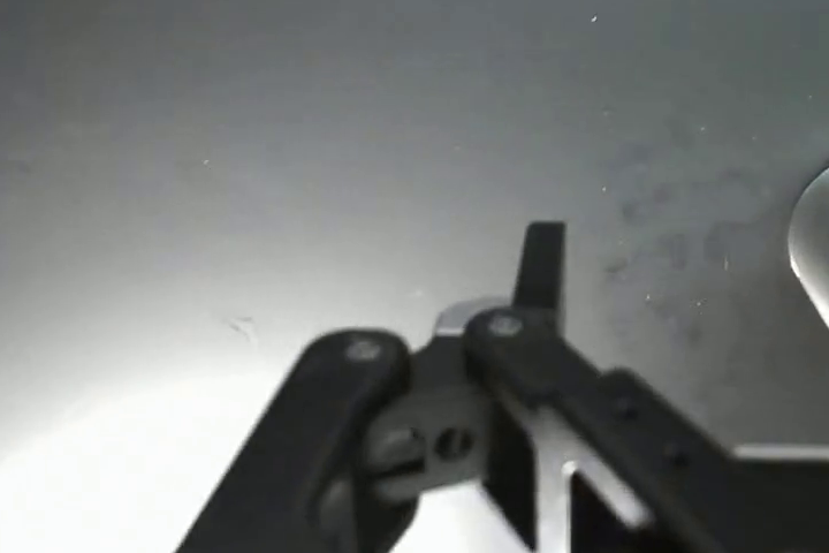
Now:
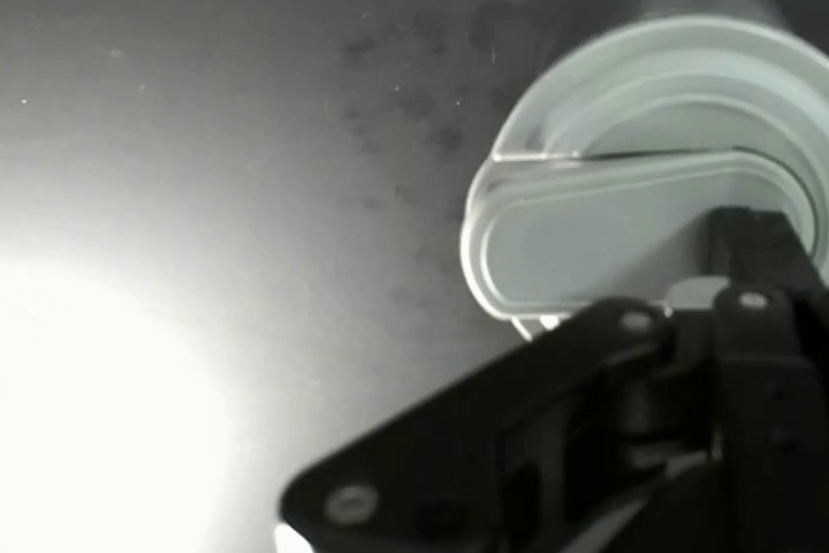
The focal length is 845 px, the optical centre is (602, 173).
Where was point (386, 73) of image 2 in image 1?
[638, 286]
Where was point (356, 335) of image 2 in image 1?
hidden
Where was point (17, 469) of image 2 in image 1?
out of view
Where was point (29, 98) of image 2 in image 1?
hidden
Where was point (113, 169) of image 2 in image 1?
hidden
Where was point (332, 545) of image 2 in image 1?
on the gripper
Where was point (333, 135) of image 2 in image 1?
[595, 340]
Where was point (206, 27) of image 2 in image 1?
[491, 265]
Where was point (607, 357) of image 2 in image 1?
on the gripper
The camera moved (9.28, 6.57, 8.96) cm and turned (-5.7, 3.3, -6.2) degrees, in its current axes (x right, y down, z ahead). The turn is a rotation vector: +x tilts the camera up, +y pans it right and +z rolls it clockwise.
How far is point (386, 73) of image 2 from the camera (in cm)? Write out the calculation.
Match in image 1: (638, 286)
Lens distortion: small
Without the rotation = (638, 286) rotated by (5.7, -3.3, 6.2) degrees = (581, 202)
Disparity in x = 581 - 386 = 195 px
Pixels from centre = 581 - 602 = -21 px
Depth = (focal length * move right - pixels from centre * move ahead) / disparity = (845 * 9.28 - (-21) * 8.96) / 195 = (7841.6 - (-188.16)) / 195 = 8029.76 / 195 = 41.2 cm
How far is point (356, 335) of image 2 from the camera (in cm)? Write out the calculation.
Match in image 1: hidden, so can't triangulate
Depth by eye ≈ 45.8 cm
